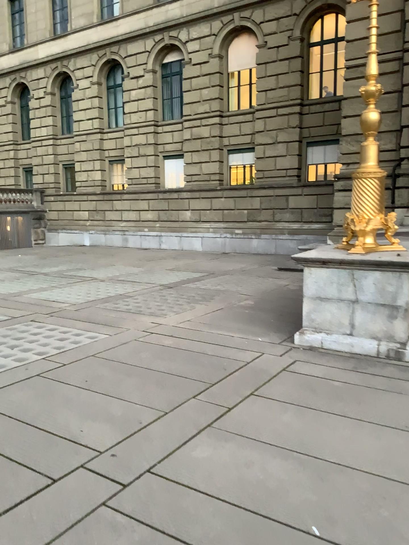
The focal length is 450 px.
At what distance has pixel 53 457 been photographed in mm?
3072

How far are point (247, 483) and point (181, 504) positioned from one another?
45cm

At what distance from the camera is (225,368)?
478cm

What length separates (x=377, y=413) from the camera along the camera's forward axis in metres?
3.72

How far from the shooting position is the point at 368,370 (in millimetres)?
4676

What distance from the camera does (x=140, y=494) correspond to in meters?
2.68

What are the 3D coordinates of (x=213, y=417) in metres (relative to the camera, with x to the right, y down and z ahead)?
(0.08, 1.23, 3.68)

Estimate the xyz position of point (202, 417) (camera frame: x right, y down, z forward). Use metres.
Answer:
(-0.01, 1.23, 3.68)

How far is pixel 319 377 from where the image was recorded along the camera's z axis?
4516mm

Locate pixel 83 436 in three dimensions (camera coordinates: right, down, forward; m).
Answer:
(-0.90, 1.27, 3.37)

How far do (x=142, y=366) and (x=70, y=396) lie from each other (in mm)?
946

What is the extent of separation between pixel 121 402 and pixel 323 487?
1903mm

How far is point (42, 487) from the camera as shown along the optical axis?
2.73m

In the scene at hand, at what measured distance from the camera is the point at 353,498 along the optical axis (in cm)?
263

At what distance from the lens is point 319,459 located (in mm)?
3043
